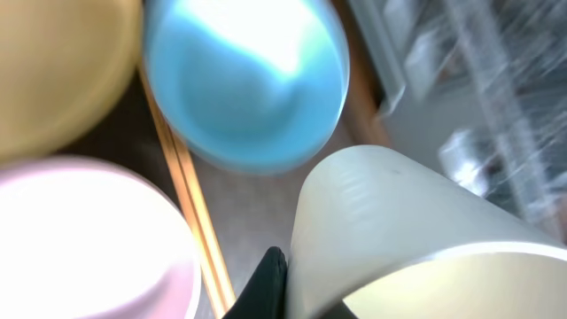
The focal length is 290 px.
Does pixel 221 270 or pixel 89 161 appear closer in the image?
pixel 89 161

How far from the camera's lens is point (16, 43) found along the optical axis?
0.549ft

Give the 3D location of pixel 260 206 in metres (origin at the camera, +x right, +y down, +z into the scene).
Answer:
(-0.020, 0.036, 0.220)

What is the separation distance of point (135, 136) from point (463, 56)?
8.45 inches

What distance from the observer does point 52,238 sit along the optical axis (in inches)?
6.68

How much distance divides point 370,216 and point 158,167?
163mm

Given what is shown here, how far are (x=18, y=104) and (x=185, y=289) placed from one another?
14.9 centimetres

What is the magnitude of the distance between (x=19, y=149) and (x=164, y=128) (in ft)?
0.260

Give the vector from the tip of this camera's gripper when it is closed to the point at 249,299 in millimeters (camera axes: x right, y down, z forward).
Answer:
(-7, -4, -35)

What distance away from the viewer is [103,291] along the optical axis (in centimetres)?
17.9

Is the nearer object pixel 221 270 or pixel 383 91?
pixel 221 270

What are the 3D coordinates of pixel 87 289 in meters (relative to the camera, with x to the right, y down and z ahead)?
(-0.123, 0.080, 0.176)

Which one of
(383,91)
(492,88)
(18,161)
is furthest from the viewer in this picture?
(383,91)

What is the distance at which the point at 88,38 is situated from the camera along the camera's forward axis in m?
0.181

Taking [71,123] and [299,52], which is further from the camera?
[299,52]

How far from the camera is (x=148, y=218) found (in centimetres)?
19.0

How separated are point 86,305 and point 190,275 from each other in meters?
0.064

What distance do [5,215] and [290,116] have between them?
0.183 m

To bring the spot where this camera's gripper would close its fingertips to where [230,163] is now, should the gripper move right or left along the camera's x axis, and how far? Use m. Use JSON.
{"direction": "left", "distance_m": 0.031}

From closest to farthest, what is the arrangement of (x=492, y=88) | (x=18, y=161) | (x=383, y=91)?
(x=18, y=161), (x=492, y=88), (x=383, y=91)

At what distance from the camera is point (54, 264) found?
0.169 metres

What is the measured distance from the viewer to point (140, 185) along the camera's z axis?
0.189m

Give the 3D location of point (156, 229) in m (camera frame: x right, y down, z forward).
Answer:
(-0.087, 0.046, 0.192)

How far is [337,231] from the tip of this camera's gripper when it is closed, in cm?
3.1

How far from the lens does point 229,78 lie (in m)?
0.211

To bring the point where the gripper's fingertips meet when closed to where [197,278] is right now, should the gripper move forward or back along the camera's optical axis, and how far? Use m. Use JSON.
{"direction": "forward", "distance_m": 0.088}

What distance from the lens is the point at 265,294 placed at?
0.205 feet
